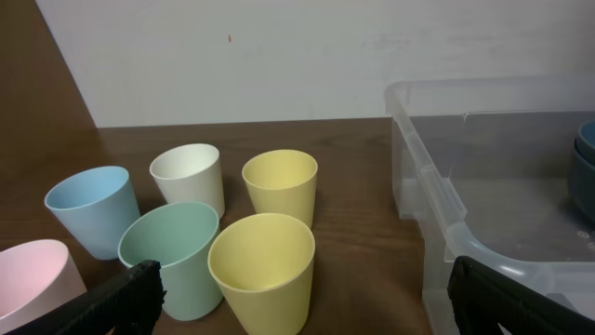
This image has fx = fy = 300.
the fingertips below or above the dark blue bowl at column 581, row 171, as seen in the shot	below
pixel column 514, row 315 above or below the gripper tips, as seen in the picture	below
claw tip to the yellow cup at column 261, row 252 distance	16.8 centimetres
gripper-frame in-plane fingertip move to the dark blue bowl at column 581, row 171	26.7 centimetres to the right, 5.5 centimetres down
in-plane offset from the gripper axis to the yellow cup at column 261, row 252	3.1 centimetres to the left, 10.4 centimetres down
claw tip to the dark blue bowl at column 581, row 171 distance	32.8 centimetres
